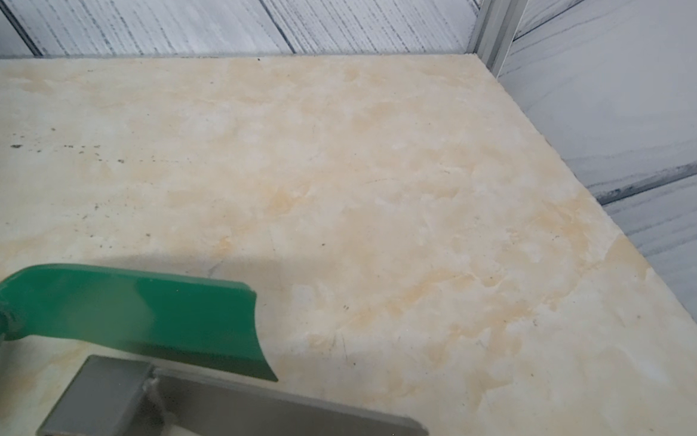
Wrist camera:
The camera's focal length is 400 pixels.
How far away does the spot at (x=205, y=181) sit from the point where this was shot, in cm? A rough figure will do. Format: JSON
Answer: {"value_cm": 25}
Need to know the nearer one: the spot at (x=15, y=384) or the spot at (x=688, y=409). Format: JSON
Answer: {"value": "spot at (x=15, y=384)"}
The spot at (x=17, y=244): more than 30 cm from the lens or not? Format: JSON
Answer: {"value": false}
